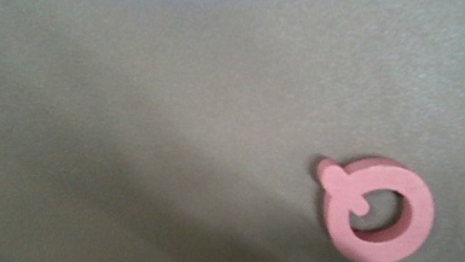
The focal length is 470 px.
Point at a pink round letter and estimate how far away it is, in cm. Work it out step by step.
Pixel: (347, 185)
Opposite edges: (323, 212), (433, 209)
Span in the image = sqrt((433 - 323)^2 + (212 - 209)^2) = 110 px
True span ≈ 3.3 cm
Depth = focal length * true span / span in the image = 470 * 3.3 / 110 = 14.1 cm
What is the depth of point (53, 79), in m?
0.132
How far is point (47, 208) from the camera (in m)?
0.146
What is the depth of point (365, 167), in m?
0.136
